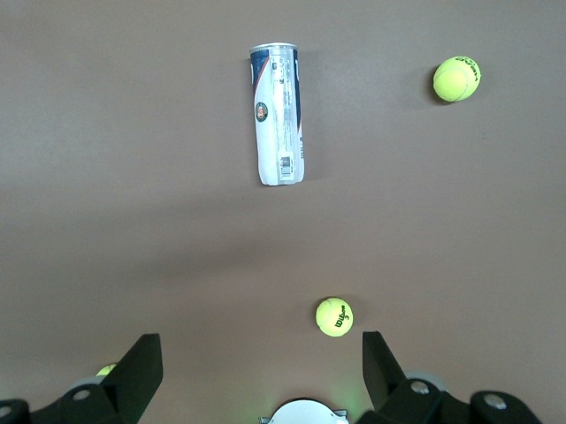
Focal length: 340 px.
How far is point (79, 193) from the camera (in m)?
0.620
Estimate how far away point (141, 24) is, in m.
0.553
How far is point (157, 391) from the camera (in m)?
0.715
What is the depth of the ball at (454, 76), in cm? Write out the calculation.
Actual size ≈ 6.5 cm
Opposite edges: (441, 63), (471, 93)
Apparent size = √((471 - 441)² + (93 - 63)²) = 42 px
Distance = focal length × actual size / apparent size = 340 × 6.5 / 42 = 52.6 cm
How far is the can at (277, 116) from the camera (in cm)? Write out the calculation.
Actual size ≈ 20.8 cm
Opposite edges: (273, 43), (281, 184)
Apparent size = √((281 - 273)² + (184 - 43)²) = 141 px
Distance = focal length × actual size / apparent size = 340 × 20.8 / 141 = 50.2 cm
